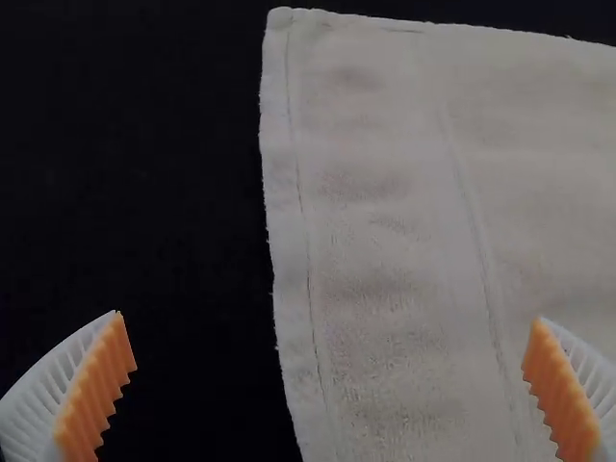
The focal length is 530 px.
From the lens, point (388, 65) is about 26 cm away.
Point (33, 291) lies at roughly 18 cm from the camera.
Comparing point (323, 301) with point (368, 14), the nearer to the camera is point (323, 301).
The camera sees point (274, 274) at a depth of 20 cm.
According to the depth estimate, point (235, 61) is 25 cm from the camera.
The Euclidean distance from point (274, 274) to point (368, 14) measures 16 cm.
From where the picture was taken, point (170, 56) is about 25 cm away.
